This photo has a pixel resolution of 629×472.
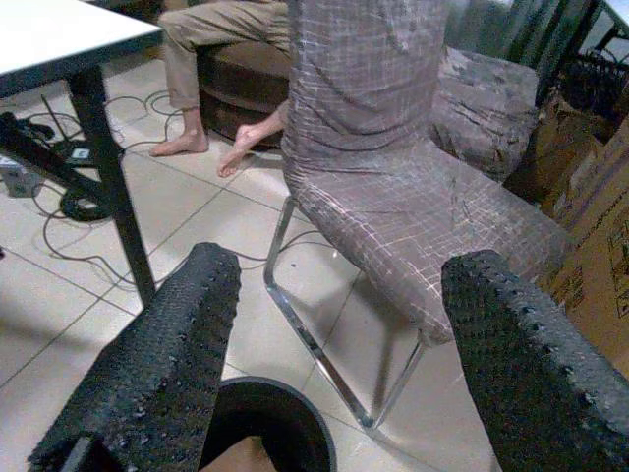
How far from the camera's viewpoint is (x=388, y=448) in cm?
79.2

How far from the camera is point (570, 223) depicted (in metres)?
0.975

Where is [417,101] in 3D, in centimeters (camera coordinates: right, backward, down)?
(20.8, -81.5, -26.7)

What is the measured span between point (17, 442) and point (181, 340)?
0.899m

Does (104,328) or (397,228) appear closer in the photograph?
(397,228)

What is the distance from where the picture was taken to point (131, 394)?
0.055 metres

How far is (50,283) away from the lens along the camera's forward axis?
95.9cm

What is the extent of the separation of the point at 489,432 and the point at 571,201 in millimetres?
1160

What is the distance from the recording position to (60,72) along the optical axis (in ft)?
1.149

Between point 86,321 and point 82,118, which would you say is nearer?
point 82,118

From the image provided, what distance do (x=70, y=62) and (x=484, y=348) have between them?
40.7cm

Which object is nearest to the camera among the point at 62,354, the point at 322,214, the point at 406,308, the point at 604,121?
the point at 406,308

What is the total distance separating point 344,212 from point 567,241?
388mm

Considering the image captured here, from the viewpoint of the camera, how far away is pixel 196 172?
1.320m

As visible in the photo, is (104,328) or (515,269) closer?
(515,269)

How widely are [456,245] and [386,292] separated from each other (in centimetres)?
14.1

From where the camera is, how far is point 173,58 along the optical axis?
3.975 ft

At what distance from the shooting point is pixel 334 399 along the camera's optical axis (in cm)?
85.0

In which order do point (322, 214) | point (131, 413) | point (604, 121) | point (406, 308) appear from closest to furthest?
1. point (131, 413)
2. point (406, 308)
3. point (322, 214)
4. point (604, 121)

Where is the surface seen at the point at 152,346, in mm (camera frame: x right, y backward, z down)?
(-25, -62, 18)

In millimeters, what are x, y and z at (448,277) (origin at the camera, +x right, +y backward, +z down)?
(34, -102, 11)

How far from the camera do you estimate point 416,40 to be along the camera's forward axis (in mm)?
748
